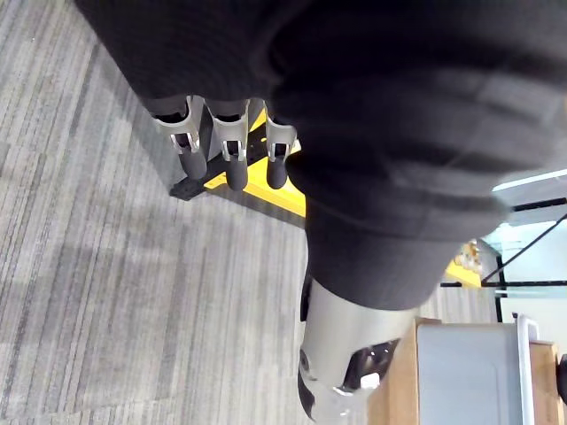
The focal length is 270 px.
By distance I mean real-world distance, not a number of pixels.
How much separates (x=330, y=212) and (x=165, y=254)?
62.7 cm

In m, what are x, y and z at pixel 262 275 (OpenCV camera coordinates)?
(-0.077, 0.161, 0.794)

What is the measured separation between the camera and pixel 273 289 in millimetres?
812

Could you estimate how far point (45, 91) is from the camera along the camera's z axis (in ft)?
1.664

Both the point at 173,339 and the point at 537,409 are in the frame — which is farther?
the point at 537,409

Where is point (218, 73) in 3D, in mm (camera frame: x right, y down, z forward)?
(-17, -36, 64)

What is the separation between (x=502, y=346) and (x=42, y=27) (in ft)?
4.708

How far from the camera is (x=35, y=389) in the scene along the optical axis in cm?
44.0

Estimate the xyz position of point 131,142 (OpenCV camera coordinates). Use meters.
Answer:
(-0.348, -0.174, 0.598)

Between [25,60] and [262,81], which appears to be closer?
[262,81]

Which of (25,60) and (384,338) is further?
(25,60)

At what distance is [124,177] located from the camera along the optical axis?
0.578m

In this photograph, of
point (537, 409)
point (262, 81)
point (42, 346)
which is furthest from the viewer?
point (537, 409)

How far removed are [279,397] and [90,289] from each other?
0.571 m

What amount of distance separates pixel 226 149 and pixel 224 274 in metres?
0.577

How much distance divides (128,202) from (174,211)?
99 mm

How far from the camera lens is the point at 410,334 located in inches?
42.42

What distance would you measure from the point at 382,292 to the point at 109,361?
62.9 centimetres

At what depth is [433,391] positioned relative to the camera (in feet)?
3.172

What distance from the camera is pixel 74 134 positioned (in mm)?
529

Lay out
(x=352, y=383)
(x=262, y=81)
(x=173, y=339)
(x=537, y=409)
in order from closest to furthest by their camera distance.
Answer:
(x=262, y=81) < (x=352, y=383) < (x=173, y=339) < (x=537, y=409)

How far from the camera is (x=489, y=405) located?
0.833 m

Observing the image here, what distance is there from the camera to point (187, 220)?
25.94 inches
